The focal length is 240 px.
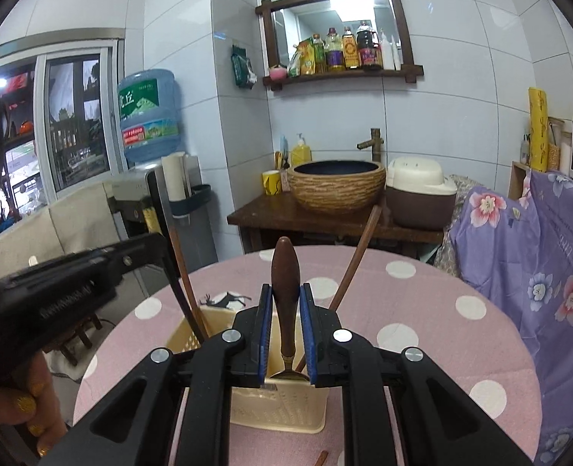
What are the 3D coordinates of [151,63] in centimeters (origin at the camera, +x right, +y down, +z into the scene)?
(-67.8, -85.3, 80.5)

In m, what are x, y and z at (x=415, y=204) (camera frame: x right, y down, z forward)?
(0.362, -0.079, 0.587)

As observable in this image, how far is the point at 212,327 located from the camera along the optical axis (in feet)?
0.717

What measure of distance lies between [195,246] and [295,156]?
24.77 inches

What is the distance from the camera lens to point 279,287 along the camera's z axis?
124mm

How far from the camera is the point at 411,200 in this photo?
587 mm

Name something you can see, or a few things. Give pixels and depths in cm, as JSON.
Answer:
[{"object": "spoon", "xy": [285, 290], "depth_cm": 12.3}, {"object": "basket", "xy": [285, 409], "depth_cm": 16.9}, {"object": "black chopstick", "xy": [184, 301], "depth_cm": 19.3}]

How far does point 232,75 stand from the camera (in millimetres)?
817

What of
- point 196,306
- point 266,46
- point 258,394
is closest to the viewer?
point 258,394

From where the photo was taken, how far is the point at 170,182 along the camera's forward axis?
755 millimetres

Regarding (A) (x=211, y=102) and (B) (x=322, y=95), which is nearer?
(A) (x=211, y=102)

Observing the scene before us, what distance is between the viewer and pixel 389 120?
91.1cm

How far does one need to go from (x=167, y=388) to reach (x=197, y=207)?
865 millimetres

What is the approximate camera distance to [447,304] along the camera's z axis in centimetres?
35.5

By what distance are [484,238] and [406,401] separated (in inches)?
27.93

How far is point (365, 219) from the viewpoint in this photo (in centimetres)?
73.9

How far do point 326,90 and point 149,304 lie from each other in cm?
110.3

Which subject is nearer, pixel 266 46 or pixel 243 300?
pixel 243 300
